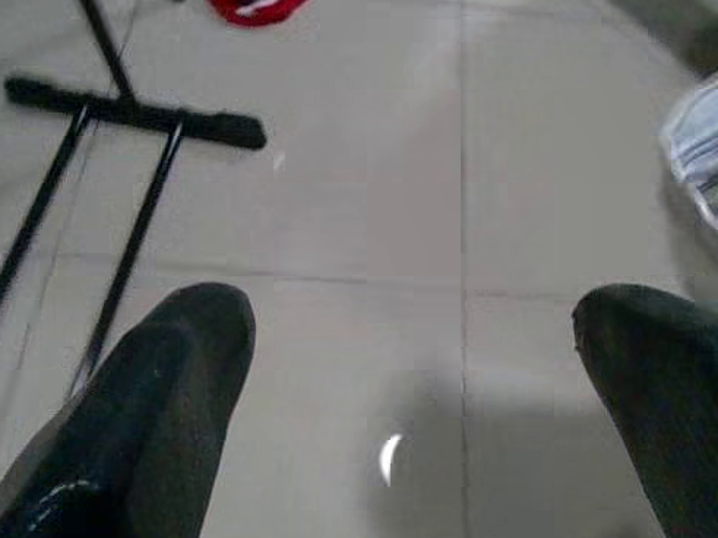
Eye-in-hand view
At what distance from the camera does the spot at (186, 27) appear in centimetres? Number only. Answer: 97.6
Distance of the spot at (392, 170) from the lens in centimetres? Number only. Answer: 89.7
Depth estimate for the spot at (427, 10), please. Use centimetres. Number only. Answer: 102.0
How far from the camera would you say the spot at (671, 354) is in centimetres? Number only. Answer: 7.5
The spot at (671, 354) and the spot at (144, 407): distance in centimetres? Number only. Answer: 6.5
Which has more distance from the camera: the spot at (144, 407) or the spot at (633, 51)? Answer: spot at (633, 51)
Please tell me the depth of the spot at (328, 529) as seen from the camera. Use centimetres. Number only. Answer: 70.6
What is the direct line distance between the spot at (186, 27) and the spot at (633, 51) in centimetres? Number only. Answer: 76.8
